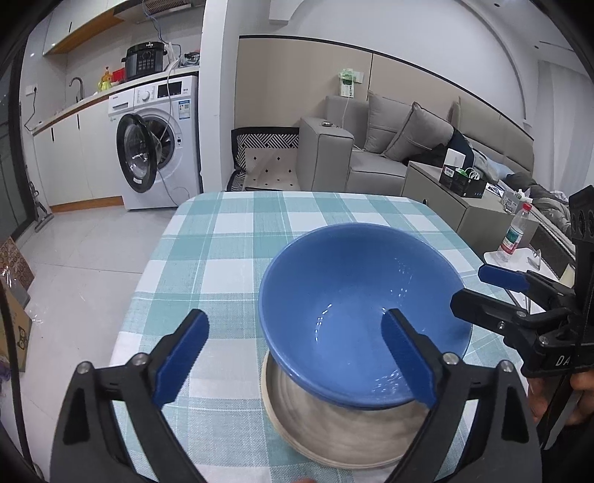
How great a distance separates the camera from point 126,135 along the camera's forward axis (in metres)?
0.949

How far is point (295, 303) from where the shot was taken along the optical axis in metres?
0.192

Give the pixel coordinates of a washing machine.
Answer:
(160, 149)

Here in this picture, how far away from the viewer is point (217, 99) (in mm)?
1018

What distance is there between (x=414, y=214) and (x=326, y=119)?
1.309 meters

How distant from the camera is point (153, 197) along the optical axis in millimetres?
1266

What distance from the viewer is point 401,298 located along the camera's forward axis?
209 millimetres

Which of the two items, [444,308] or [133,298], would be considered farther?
[133,298]

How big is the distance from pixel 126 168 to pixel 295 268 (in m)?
1.443

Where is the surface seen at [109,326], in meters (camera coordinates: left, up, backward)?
(0.742, -0.317, -0.640)

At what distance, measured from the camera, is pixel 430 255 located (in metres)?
0.189

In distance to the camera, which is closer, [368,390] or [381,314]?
[368,390]

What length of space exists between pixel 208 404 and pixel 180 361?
6.29 inches

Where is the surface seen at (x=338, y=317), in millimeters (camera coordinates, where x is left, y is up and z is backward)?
(-41, -69, -212)

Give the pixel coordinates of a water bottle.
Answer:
[514,234]

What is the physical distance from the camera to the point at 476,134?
1.506m

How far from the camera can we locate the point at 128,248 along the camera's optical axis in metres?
1.012

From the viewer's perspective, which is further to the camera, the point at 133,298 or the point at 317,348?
the point at 133,298

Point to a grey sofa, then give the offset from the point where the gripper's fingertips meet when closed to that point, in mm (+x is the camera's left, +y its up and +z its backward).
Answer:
(371, 149), offset (-552, 740, -1346)

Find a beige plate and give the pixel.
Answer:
[334,427]

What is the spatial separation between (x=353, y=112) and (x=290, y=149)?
1.941ft
